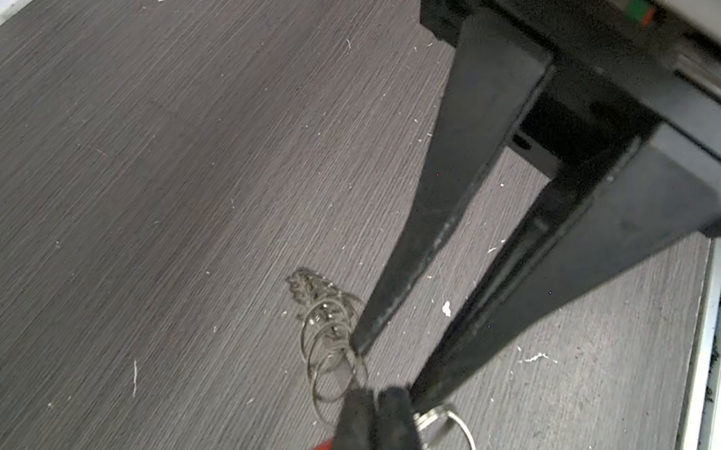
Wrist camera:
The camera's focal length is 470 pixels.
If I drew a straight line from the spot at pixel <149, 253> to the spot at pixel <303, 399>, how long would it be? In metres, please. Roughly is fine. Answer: Estimated: 0.17 m.
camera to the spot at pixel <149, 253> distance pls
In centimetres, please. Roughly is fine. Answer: Roughly 40 cm.
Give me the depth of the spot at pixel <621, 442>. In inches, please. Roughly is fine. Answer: I'd say 15 in.
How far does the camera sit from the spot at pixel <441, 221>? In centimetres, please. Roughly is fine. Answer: Somewhere near 11 cm.
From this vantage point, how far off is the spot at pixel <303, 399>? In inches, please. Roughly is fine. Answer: About 14 in from the camera.
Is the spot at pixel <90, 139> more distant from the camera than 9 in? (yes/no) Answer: yes
